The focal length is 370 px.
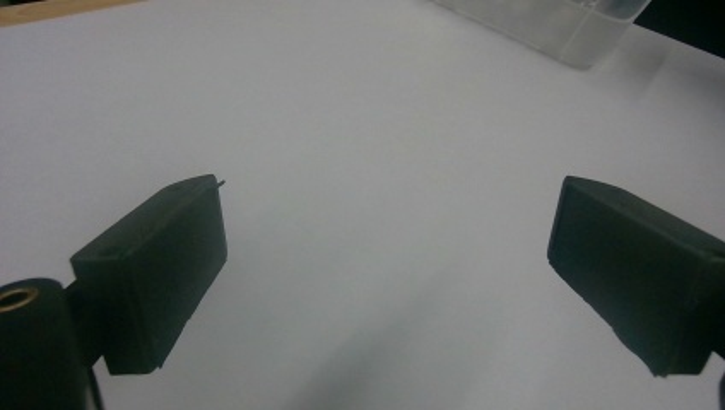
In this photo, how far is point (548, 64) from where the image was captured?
0.368 meters

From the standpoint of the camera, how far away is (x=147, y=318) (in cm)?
6.3

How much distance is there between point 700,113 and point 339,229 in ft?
1.278

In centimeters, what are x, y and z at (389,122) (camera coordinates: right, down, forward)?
(2.0, -5.7, 25.9)

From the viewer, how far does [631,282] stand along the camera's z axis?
0.071 m

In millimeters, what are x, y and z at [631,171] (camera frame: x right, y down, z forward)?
(201, -24, 272)

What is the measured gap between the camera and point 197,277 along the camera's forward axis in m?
0.079

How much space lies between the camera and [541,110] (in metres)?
0.307

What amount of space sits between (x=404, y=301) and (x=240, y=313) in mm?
72

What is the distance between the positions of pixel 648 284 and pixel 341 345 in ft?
0.369

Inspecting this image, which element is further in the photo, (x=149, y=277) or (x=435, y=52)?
(x=435, y=52)

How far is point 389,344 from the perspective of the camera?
0.509 ft

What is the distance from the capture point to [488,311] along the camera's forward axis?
0.174 metres

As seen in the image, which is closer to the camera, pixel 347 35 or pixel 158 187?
pixel 158 187

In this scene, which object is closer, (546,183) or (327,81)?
(546,183)

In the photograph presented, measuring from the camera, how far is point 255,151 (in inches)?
8.57

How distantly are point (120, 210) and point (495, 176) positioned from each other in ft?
0.699

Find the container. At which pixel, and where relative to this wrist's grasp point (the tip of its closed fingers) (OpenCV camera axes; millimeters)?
(556, 26), offset (180, -180, 245)
